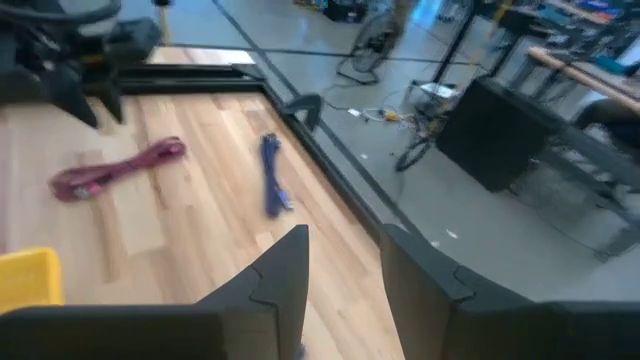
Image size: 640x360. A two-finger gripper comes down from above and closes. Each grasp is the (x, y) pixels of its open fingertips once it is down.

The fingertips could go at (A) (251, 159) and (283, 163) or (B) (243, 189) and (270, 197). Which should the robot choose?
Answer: A

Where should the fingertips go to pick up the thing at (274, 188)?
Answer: [[257, 169], [280, 171]]

